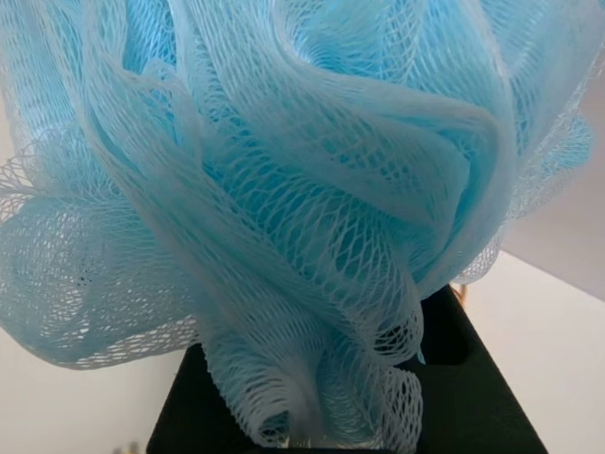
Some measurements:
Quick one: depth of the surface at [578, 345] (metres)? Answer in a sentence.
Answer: In this image, the depth of the surface at [578, 345] is roughly 0.402 metres.
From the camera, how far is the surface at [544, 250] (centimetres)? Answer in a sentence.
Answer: The surface at [544, 250] sits 41.9 centimetres from the camera.
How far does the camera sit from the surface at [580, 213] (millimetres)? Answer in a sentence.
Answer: The estimated depth of the surface at [580, 213] from the camera is 377 millimetres.
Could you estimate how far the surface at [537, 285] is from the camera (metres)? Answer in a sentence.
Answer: The camera sees the surface at [537, 285] at a depth of 0.427 metres.
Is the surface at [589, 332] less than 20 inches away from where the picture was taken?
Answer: yes
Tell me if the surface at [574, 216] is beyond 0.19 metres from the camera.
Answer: yes
